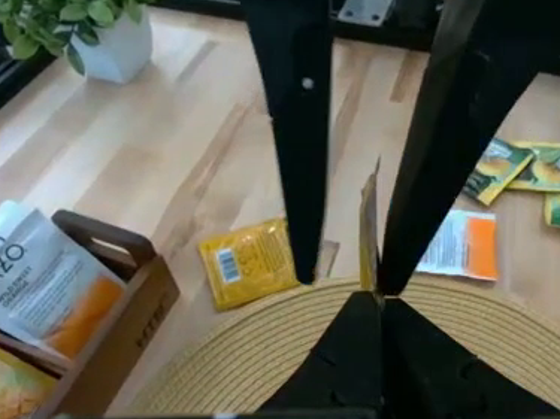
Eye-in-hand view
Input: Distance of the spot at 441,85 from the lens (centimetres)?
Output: ~9.3 centimetres
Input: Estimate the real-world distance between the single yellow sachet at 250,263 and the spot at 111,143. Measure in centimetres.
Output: ~19.5 centimetres
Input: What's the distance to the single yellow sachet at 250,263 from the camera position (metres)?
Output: ~0.362 metres
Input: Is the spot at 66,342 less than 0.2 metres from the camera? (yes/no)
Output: No
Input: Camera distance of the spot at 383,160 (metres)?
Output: ~0.429 metres
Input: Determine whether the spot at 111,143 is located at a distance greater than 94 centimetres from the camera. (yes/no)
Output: No
